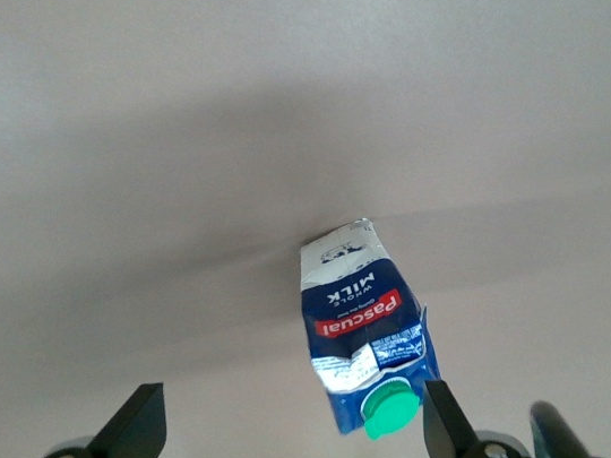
### Work out which of the milk near (361, 318) and the spot at pixel (399, 51) is closer to the camera.
1: the milk near (361, 318)
2: the spot at pixel (399, 51)
1

### Estimate the distance from the camera to the spot at pixel (63, 377).
1: 19.1 in
2: 12.3 in
3: 5.1 in
4: 7.9 in
1

### How far is the milk near (361, 318) from the spot at pixel (399, 51)?
1: 3.0 in
2: 5.2 in
3: 1.7 in
4: 9.1 in
4

### I want to know how far the spot at pixel (441, 287) is from the camera.
1: 81.0 in
2: 17.7 in
3: 48.8 in
4: 29.4 in
2

### Work out how far the spot at pixel (471, 302) is from the camera's viewpoint.
1: 3.8 in
2: 8.2 in
3: 39.1 in
4: 18.0 in
4

### Of the two, the spot at pixel (329, 370) and the spot at pixel (509, 318), which is closest to the camera?
1: the spot at pixel (329, 370)
2: the spot at pixel (509, 318)
1

### Please report the distance between the lens and the spot at pixel (180, 216).
1: 16.5 in
2: 23.3 in
1

